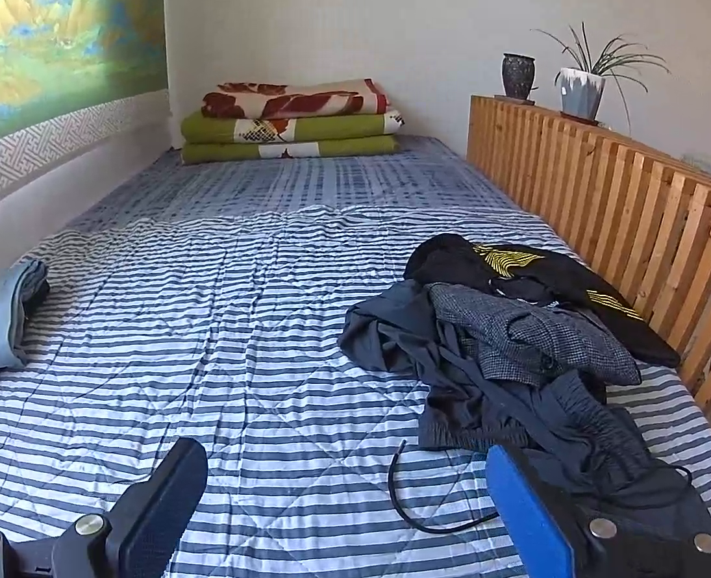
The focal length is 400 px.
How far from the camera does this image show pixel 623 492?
0.288m

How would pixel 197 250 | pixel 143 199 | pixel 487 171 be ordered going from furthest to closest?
1. pixel 487 171
2. pixel 143 199
3. pixel 197 250

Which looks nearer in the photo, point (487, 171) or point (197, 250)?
point (197, 250)

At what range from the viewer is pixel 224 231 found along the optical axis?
33.83 inches

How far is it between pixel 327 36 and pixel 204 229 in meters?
1.344

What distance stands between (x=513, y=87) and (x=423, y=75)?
64.9 centimetres

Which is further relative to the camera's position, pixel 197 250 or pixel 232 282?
pixel 197 250

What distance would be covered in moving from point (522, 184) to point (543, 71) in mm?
1191

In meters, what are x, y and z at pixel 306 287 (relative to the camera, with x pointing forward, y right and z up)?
(0.644, -0.079, 0.003)

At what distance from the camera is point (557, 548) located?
0.063 metres

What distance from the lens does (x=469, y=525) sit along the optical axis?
0.299 metres

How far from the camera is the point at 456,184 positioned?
121.1 cm

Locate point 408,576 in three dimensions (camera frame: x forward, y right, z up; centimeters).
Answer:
(26.4, 4.5, -23.2)

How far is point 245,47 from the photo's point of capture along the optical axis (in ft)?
5.347

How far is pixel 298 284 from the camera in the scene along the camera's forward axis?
25.72 inches

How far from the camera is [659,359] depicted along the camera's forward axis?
472 millimetres

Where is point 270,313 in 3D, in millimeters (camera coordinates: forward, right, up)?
(583, -126, -35)

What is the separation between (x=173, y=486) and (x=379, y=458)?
32.1 centimetres

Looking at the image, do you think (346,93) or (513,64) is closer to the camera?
(513,64)

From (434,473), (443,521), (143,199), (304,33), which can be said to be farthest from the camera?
(304,33)

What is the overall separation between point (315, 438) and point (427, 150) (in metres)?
1.505

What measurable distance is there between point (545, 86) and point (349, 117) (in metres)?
1.152

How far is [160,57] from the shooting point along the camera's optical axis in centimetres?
150.9
